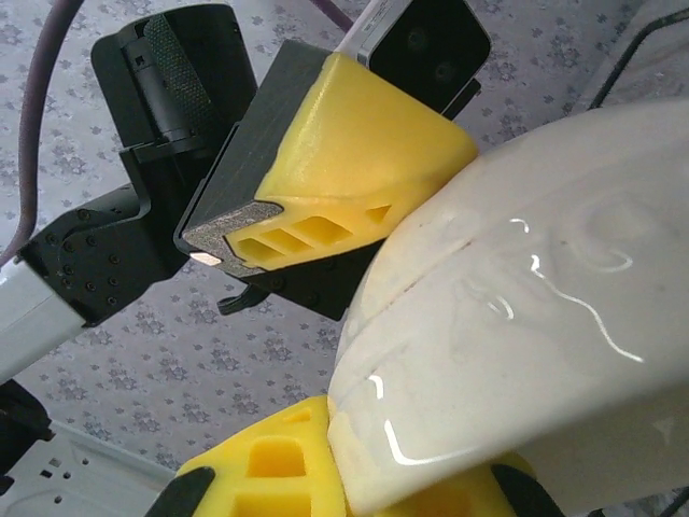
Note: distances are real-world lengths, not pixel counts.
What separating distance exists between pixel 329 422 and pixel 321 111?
0.06 m

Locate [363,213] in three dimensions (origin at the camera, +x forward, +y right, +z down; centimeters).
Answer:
(8.0, 0.3, -0.9)

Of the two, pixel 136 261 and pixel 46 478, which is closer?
pixel 136 261

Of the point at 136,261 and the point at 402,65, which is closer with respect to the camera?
the point at 402,65

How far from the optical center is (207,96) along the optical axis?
0.19 m

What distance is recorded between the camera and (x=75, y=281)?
0.733 ft

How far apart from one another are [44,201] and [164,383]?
328 mm

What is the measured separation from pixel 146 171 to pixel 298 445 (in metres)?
0.18

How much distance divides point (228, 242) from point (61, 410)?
78.3cm

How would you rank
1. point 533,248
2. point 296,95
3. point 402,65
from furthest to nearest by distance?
point 402,65
point 296,95
point 533,248

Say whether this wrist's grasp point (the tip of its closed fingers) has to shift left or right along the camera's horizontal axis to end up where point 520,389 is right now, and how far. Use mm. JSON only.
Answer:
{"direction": "right", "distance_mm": 21}

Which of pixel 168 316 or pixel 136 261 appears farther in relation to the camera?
pixel 168 316

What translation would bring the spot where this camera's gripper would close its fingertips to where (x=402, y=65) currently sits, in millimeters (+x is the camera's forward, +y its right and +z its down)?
(64, 20, -108)

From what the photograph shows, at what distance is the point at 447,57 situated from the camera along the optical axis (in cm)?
16.0

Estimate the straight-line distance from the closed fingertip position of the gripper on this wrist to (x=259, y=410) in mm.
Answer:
664

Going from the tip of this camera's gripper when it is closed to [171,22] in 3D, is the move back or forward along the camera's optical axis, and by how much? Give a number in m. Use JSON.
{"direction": "forward", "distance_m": 0.083}

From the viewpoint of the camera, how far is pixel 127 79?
193mm

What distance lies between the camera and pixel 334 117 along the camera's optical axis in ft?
0.25

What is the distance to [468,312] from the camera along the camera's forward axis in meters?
0.06

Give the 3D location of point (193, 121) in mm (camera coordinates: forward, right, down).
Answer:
(195, -71, -64)

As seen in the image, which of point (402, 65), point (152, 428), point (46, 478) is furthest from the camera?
point (152, 428)

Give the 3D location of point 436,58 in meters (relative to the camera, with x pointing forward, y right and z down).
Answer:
(0.159, 0.034, -0.076)

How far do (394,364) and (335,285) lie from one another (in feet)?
0.32

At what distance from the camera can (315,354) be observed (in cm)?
67.6

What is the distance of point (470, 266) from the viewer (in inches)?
2.57

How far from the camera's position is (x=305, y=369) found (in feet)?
2.24

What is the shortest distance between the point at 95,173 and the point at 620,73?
2.170 ft
